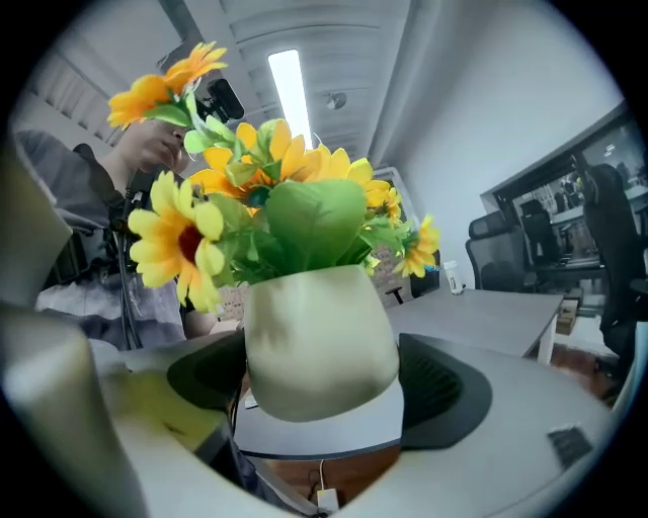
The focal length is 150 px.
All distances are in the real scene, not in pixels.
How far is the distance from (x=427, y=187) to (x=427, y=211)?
338 millimetres

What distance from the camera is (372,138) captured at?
4.643 ft

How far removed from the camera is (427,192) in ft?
5.63

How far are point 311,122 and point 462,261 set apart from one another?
2510mm

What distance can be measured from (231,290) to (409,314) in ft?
8.47

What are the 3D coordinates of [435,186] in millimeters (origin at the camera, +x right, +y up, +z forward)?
(1406, 874, 1535)

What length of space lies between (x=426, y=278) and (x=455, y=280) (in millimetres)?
952

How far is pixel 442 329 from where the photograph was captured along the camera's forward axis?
1.598 feet

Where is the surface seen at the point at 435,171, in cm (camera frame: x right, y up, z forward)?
(136.3, 103.0, 144.1)

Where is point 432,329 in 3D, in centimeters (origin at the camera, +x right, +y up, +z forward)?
(46.4, -30.3, 52.3)

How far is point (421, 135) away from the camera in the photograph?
1.39 m

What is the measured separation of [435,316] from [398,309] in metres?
0.30

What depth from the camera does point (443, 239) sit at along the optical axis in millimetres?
1675

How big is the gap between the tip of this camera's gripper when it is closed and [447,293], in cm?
107.7

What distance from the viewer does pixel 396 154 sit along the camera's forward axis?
6.711 ft

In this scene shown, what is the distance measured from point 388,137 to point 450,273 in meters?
1.63

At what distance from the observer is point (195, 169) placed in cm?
160.0

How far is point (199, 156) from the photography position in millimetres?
1433

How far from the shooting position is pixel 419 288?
5.380 feet
